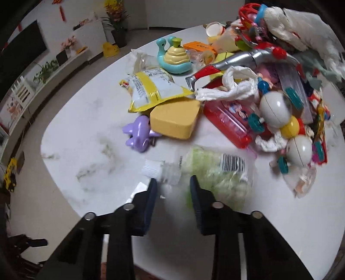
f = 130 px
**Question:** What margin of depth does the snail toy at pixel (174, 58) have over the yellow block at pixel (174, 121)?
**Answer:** Just about 0.052 meters.

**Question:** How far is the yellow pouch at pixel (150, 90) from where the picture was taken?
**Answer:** I'd say 0.137 meters.

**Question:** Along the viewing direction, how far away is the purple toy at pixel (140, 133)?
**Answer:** The camera is 0.135 meters from the purple toy at pixel (140, 133).

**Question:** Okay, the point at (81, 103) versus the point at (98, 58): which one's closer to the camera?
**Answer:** That would be the point at (81, 103).

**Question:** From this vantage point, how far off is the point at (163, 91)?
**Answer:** It's 0.138 meters away.

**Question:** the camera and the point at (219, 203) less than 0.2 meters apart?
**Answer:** yep

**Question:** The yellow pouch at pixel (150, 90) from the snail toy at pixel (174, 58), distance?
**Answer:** Roughly 0.095 meters.

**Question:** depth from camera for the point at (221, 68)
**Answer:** Close to 0.123 meters.

